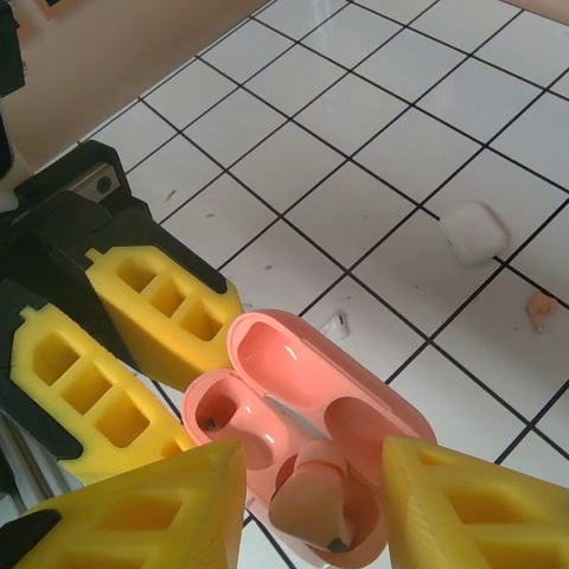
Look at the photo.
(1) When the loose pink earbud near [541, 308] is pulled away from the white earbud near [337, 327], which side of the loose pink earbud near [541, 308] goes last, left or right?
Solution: left
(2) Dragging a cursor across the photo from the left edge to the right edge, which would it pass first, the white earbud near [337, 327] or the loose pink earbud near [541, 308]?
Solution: the white earbud
